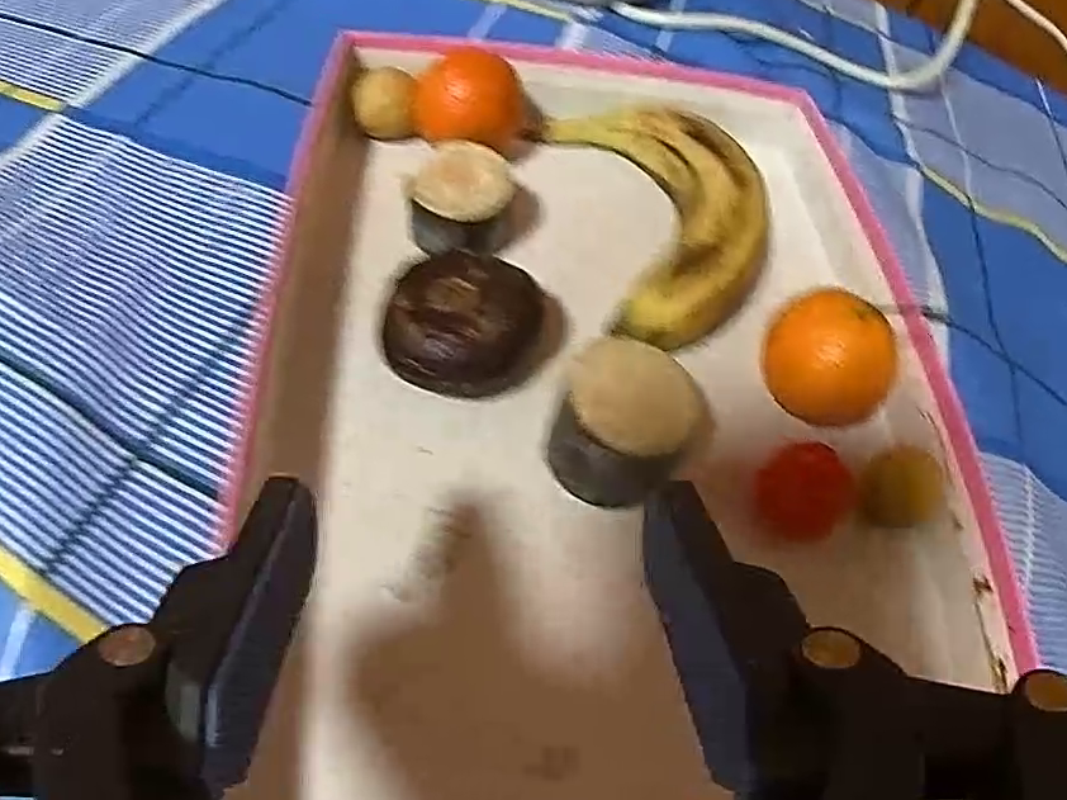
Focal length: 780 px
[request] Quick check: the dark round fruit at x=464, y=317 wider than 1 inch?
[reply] yes
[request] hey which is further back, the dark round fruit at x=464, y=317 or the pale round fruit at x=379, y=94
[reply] the pale round fruit
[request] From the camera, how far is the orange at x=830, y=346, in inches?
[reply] 7.7 inches
